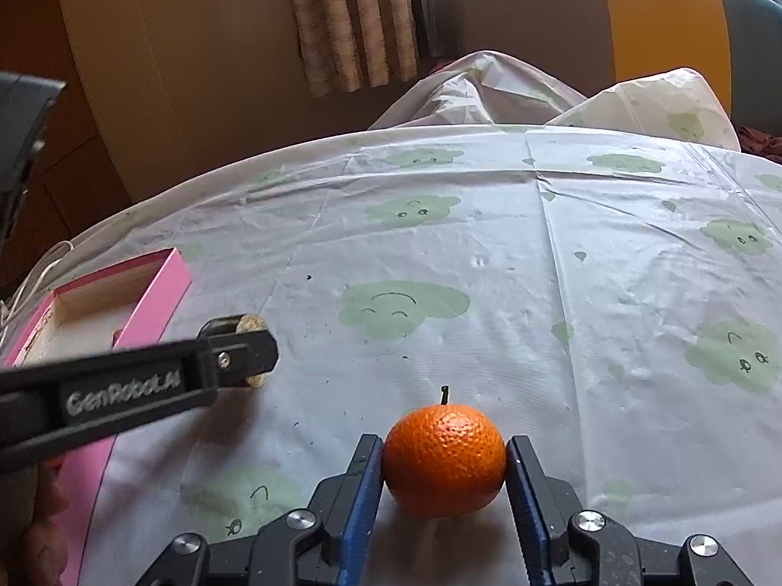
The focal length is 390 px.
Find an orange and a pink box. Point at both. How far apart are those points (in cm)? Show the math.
Orange: at (444, 457), depth ≈ 10.4 cm
Pink box: at (115, 307), depth ≈ 24.0 cm
Offset across the image ≈ 27.9 cm
Depth offset = 24.0 - 10.4 = 13.6 cm
Total distance = √(offset across the image² + depth offset²) = √(27.9² + 13.6²) = 31.0 cm
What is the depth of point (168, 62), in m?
0.851
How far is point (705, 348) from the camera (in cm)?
15.7
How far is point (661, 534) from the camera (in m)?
0.108
